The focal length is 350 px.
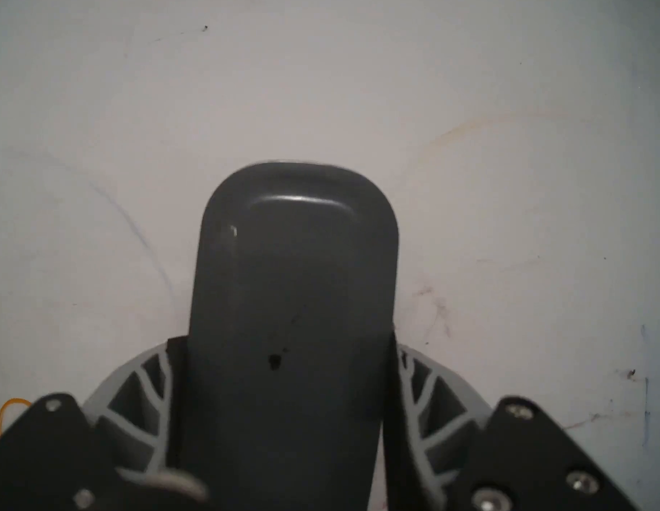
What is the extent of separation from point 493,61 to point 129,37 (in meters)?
0.16

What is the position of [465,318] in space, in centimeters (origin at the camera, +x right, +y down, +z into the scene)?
(5.7, 2.6, 15.0)

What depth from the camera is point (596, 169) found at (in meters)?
0.15

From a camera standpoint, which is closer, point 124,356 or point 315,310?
point 315,310

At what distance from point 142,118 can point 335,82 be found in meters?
0.08

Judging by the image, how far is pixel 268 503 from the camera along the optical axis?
0.10 metres

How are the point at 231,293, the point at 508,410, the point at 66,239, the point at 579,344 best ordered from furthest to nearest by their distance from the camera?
1. the point at 579,344
2. the point at 66,239
3. the point at 231,293
4. the point at 508,410

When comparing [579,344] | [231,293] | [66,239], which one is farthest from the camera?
[579,344]

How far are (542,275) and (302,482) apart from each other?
12.7 cm

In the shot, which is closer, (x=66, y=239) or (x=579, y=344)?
(x=66, y=239)

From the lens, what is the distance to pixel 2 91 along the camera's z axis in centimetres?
12.8

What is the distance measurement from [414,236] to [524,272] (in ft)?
0.17

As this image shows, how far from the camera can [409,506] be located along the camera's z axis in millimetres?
66

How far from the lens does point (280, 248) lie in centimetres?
9.7

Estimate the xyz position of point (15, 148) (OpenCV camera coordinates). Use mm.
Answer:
(-143, -49, 131)

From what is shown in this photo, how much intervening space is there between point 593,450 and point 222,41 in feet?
0.85

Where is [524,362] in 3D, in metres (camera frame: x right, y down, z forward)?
(0.086, 0.047, 0.153)

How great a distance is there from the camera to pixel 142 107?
0.14m

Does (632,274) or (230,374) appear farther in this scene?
(632,274)

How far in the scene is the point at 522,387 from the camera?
0.502ft

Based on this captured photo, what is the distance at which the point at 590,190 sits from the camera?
152mm

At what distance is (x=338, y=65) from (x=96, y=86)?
0.11m

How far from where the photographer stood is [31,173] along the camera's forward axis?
0.13m
